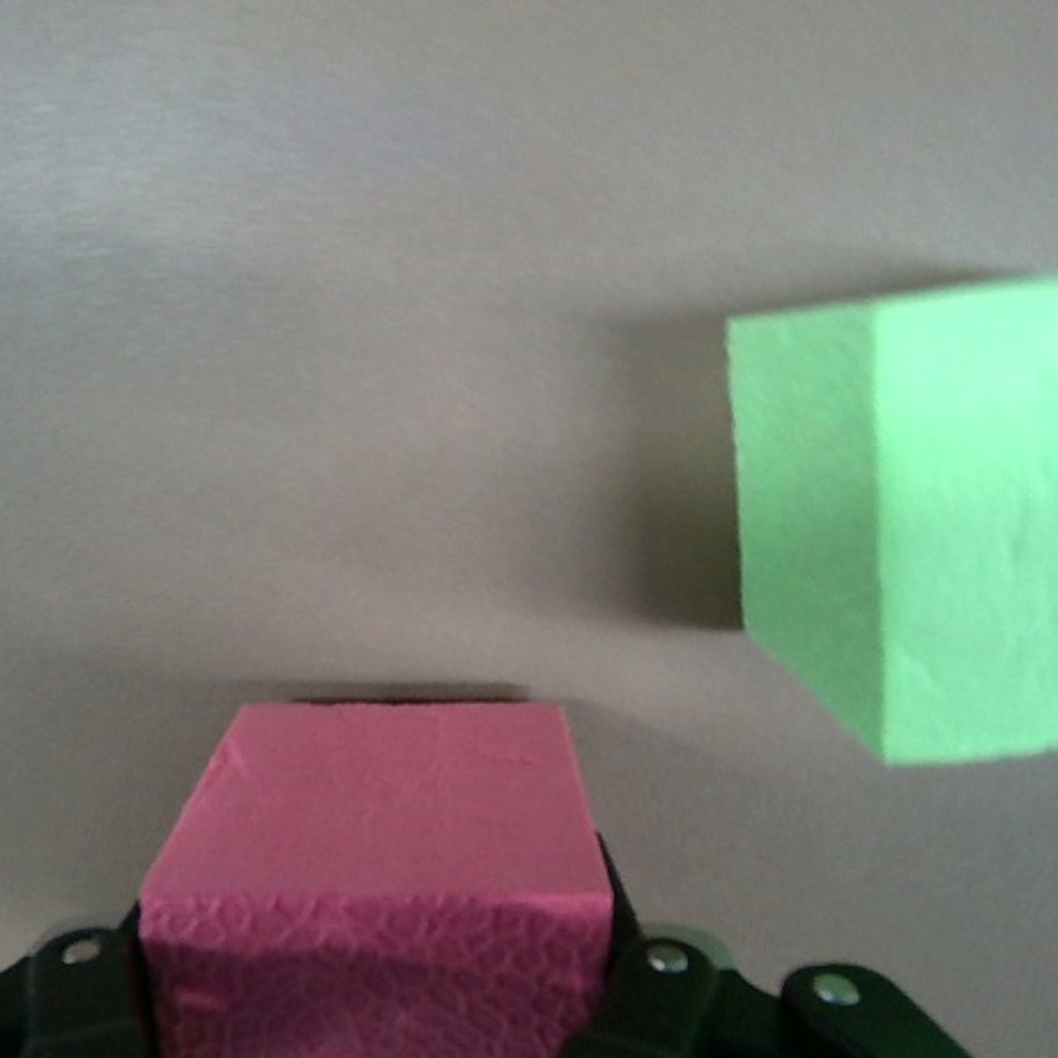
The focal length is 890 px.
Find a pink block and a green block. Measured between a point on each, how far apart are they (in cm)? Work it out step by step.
Pink block: pixel (378, 891), depth ≈ 11.0 cm
Green block: pixel (960, 458), depth ≈ 10.6 cm
Offset in the image plane ≈ 8.8 cm
Depth offset = 11.0 - 10.6 = 0.4 cm
Distance = √(offset in the image plane² + depth offset²) = √(8.8² + 0.4²) = 8.8 cm
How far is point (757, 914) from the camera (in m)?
0.19
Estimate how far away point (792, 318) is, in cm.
13.0
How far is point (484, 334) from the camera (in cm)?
16.3
